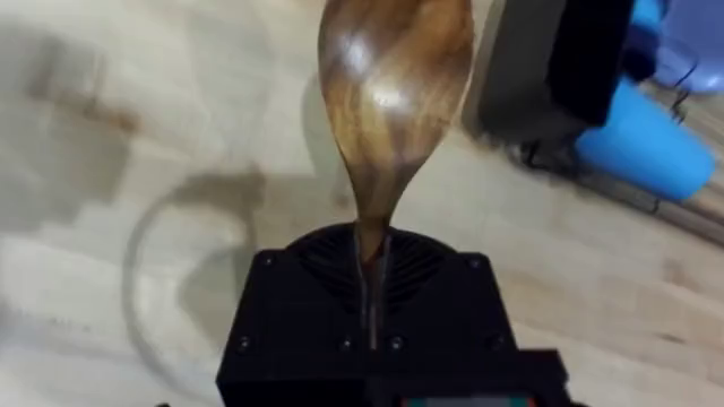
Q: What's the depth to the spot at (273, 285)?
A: 138 mm
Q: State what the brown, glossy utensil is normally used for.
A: stirring or serving food
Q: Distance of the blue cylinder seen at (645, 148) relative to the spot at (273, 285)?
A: 317 mm
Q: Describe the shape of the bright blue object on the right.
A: roughly cylindrical
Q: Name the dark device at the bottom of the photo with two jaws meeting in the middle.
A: a gripper
